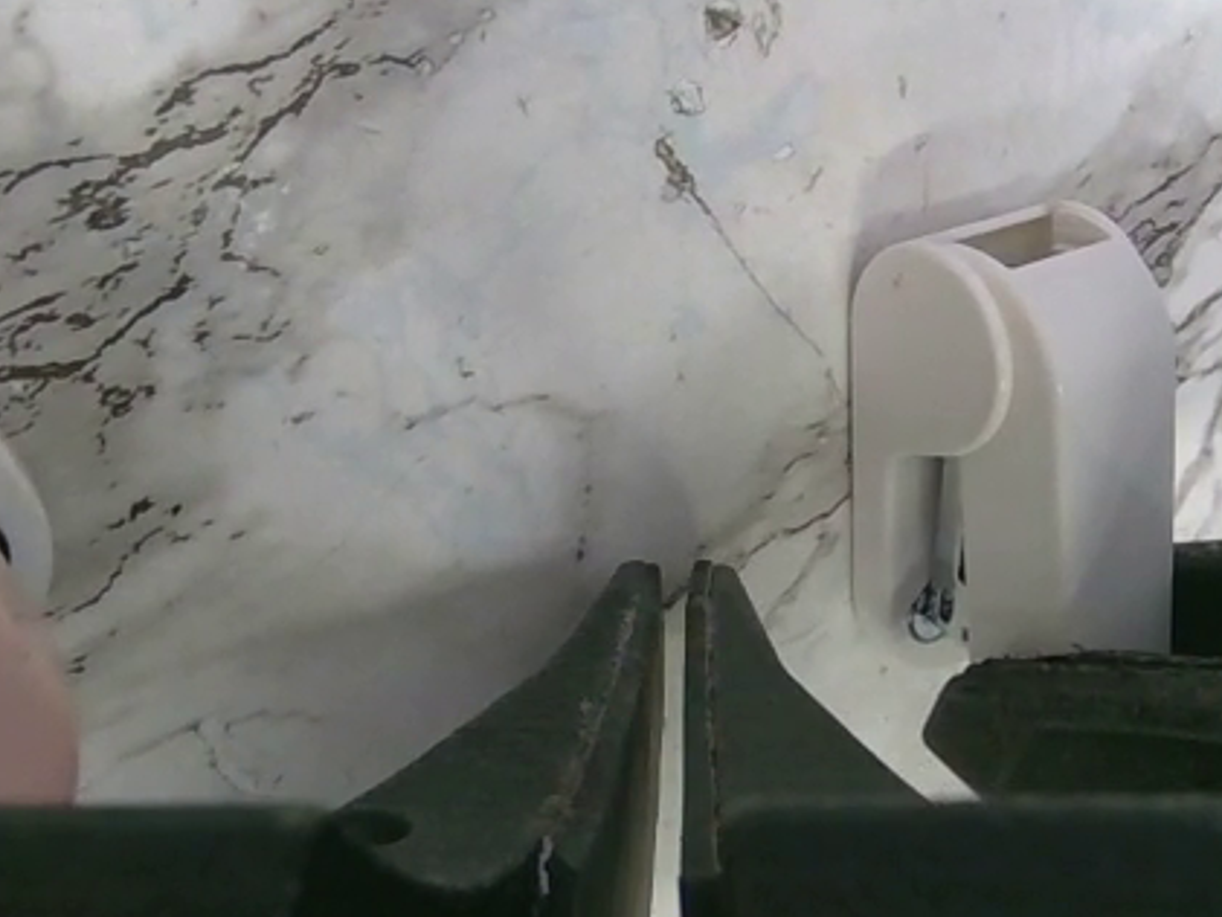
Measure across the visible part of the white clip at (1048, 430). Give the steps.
Physical span ≈ 3.9 cm
Endpoints: (851, 430), (1171, 430)
Apparent span = 1171 - 851 = 320 px
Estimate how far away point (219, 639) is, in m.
0.12
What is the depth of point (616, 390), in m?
0.14
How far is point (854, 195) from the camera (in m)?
0.15
